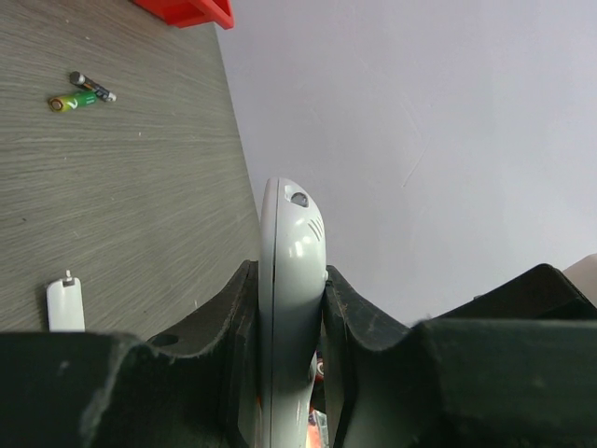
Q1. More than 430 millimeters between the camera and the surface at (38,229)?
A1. no

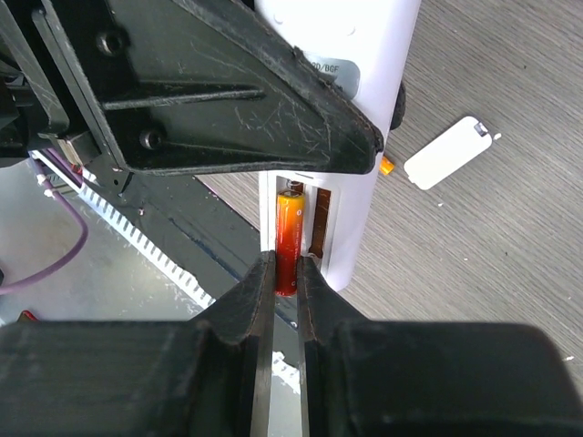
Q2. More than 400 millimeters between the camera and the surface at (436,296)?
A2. no

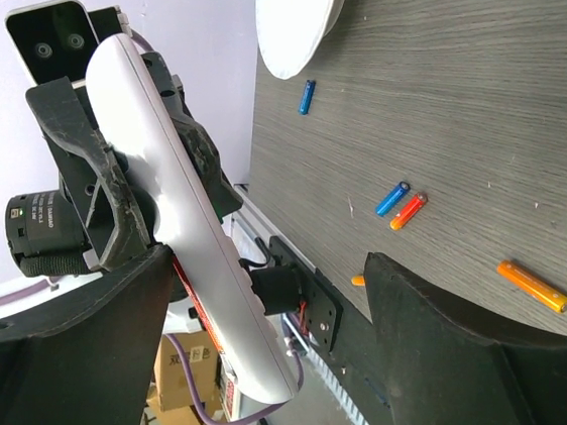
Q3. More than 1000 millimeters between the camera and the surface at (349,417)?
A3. no

